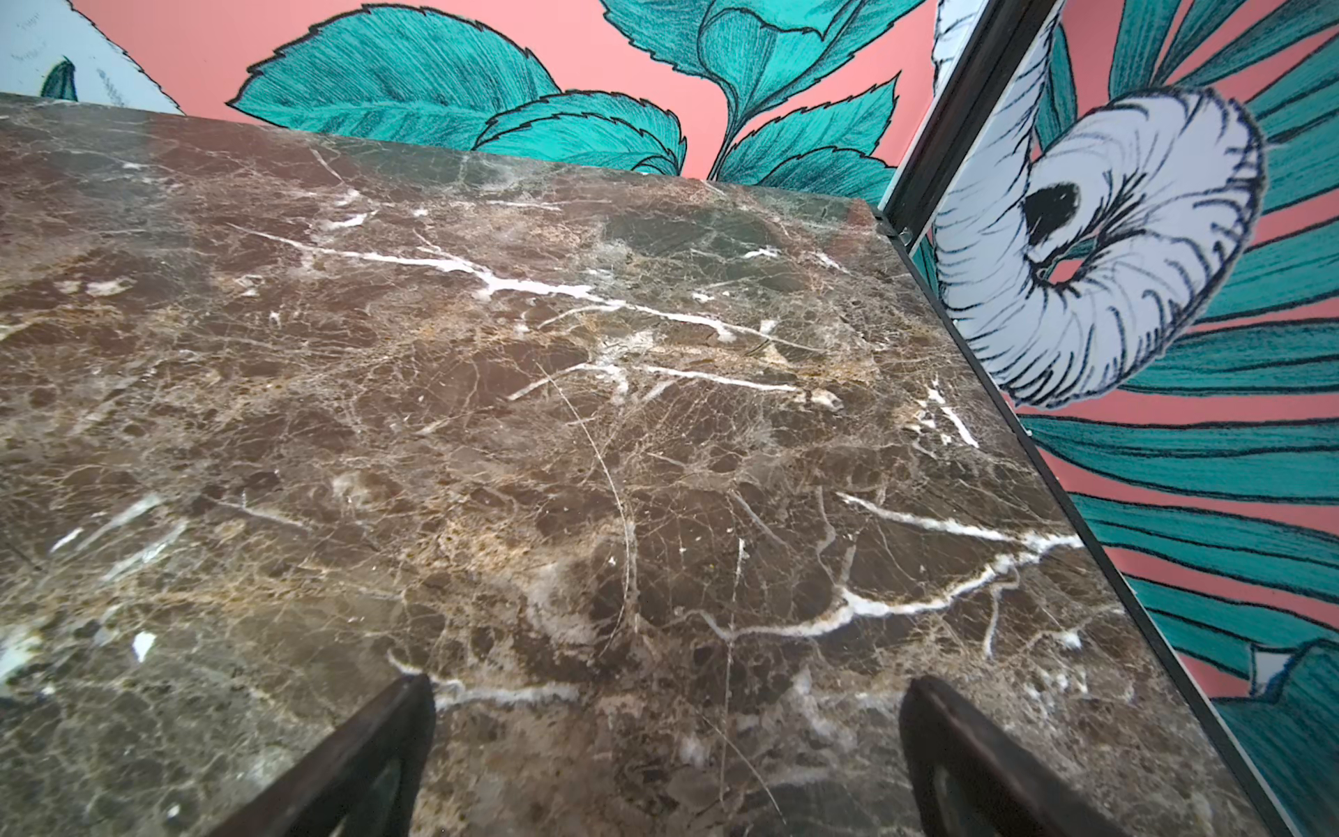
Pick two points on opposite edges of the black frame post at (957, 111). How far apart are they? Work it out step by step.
Physical size ≈ 4.0 cm
Opposite edges: (938, 100), (983, 126)
Size in the image = √((983 − 938)² + (126 − 100)²) = 52 px
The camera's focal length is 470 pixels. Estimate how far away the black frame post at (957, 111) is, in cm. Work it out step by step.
Depth = focal length × physical size / size in the image = 470 × 4.0 / 52 = 36.2 cm
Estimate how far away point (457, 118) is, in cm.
36.5
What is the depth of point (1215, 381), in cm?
23.0
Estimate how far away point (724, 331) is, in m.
0.27
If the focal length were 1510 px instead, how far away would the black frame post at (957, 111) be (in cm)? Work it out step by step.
Depth = focal length × physical size / size in the image = 1510 × 4.0 / 52 = 116.2 cm
